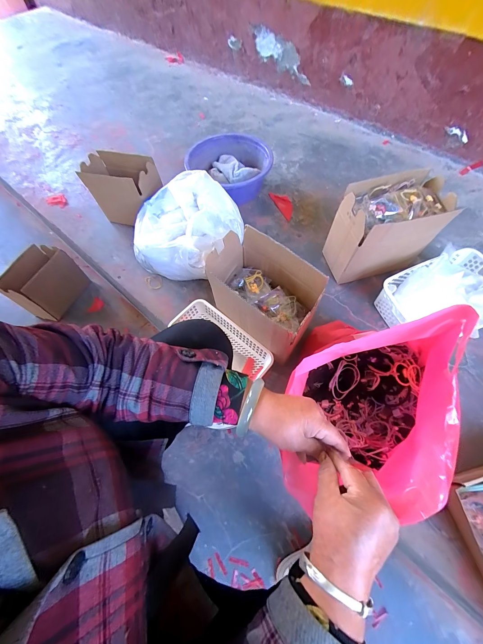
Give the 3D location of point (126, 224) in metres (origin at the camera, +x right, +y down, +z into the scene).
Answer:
(-0.412, -0.352, 0.920)

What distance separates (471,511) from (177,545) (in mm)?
508

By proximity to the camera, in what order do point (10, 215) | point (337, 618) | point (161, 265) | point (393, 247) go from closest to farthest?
point (337, 618), point (393, 247), point (161, 265), point (10, 215)

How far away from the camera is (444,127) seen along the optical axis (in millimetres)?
930

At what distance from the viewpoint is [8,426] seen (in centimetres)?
20.4

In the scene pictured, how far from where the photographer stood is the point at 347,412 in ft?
1.767

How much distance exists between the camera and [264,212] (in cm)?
88.1

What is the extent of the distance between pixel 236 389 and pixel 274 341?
0.828 feet

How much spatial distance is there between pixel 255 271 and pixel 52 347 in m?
0.457

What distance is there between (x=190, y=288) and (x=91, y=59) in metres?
2.252

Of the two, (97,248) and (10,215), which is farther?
(10,215)

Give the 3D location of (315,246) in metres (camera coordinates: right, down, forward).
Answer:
(0.232, -0.237, 0.805)

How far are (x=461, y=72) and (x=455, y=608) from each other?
1.465 metres

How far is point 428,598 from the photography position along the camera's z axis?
597 millimetres

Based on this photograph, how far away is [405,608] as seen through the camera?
1.936 feet

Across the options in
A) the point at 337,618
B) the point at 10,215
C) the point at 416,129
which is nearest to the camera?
the point at 337,618

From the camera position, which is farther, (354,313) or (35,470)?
(354,313)

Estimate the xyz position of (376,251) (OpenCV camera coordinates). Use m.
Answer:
(0.332, -0.172, 0.627)

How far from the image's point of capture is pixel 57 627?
16.5 centimetres

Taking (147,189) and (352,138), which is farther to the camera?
(352,138)

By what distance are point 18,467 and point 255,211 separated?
86.9 cm

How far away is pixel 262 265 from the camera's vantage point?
0.625 metres

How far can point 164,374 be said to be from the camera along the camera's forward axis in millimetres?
313
